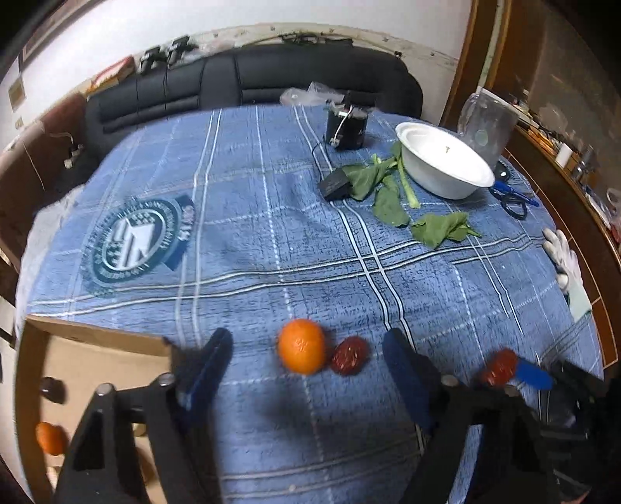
### For a time-of-flight sensor at the lens, would the wrinkled red date or the black jar return its echo earlier? Choose the black jar or the wrinkled red date.
(A) the black jar
(B) the wrinkled red date
B

### Which way does the white bowl @ x=446, y=163 travel if it's shoved outward, away from the photo's middle, left or right?
(A) right
(B) left
A

### If objects were handed over in order from the top of the image to the bottom, which of the black charger or the orange tangerine @ x=302, y=346 would be handed over first?
(A) the orange tangerine
(B) the black charger
B

### In 'the orange tangerine @ x=302, y=346 is ___ the camera than the black jar', which phrase, farther from or closer to, would make the sentence right?
(A) closer to
(B) farther from
A

### If two balls were rolled at equal speed straight from the camera, one to the orange tangerine @ x=302, y=346 and one to the black charger, which object would be hit first, the orange tangerine @ x=302, y=346 or the black charger?
(A) the black charger
(B) the orange tangerine
B

